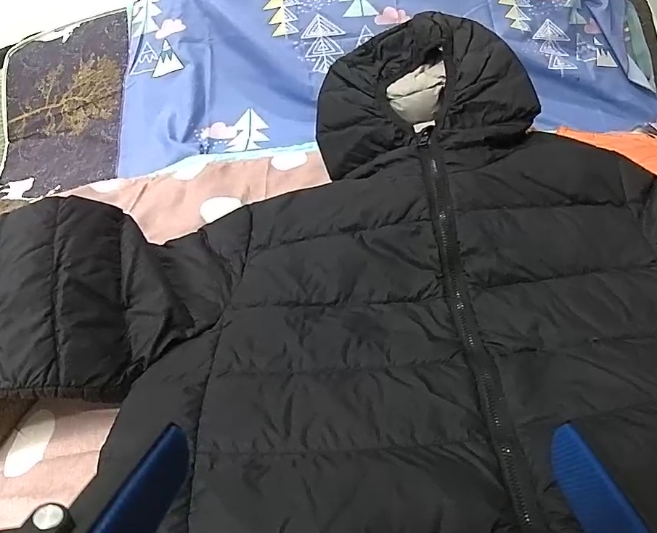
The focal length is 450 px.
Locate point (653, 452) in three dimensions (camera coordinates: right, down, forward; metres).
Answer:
(0.186, 0.105, 0.188)

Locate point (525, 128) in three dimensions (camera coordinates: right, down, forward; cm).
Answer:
(18.5, -13.4, 37.8)

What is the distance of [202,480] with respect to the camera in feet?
0.693

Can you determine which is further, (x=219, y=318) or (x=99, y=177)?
(x=99, y=177)

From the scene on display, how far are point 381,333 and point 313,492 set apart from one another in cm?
13.5

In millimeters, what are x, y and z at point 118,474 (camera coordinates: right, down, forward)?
(-47, 45, 82)

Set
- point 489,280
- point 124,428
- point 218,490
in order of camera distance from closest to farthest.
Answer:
1. point 218,490
2. point 124,428
3. point 489,280

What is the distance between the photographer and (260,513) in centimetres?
19.3

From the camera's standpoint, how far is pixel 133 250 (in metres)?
0.326

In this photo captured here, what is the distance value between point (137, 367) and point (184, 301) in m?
0.070

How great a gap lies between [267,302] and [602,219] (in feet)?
1.001

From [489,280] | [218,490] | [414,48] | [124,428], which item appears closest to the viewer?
[218,490]

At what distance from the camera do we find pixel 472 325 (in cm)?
31.2

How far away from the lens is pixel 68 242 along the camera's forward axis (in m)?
0.284

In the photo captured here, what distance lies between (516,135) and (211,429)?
35.4 centimetres

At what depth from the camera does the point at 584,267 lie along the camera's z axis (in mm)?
327

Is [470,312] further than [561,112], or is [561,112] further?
[561,112]

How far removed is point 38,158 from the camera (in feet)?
3.267

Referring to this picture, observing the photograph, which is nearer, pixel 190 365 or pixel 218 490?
pixel 218 490

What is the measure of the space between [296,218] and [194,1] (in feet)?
3.053

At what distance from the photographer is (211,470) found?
216 millimetres

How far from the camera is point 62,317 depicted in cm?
25.6

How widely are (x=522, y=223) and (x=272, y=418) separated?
10.10 inches
